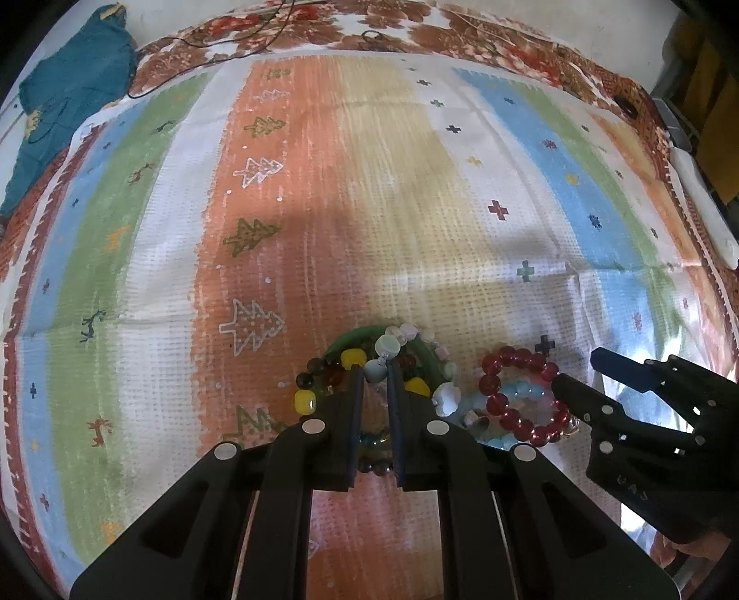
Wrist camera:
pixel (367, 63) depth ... 30.1 cm
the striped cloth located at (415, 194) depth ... 20.4 cm
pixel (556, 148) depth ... 27.1 cm
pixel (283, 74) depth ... 26.8 cm
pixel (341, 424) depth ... 7.9 cm
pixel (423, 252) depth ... 18.5 cm
